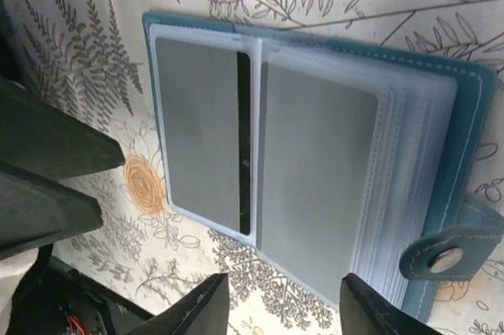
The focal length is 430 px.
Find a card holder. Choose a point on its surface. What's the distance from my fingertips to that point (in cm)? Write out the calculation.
Where the fingertips would meet: at (283, 283), depth ~ 14.9 cm
Card holder: at (347, 120), depth ~ 14.3 cm
Forward = object depth - fingertip depth = 14.3 - 14.9 = -0.6 cm
Right of the fingertips ~ 2.1 cm
Down from the fingertips ~ -5.5 cm
Total distance = sqrt(forward**2 + right**2 + down**2) = sqrt((-0.6)**2 + 2.1**2 + (-5.5)**2) = 5.9 cm
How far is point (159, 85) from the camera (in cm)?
20.3
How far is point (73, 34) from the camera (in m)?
0.253
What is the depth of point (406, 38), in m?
0.134
